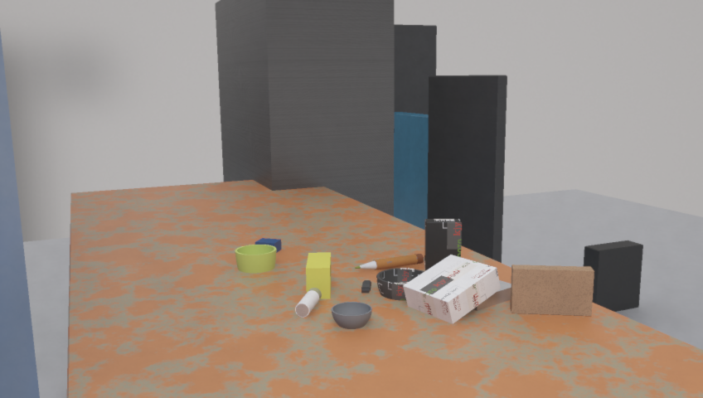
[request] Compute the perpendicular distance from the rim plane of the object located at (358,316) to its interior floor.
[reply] Approx. 0.7 inches
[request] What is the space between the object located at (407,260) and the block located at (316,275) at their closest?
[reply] Approx. 2.3 inches
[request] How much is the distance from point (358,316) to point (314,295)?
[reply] Approx. 4.4 inches
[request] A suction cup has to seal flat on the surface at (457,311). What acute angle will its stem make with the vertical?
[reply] Approx. 90 degrees
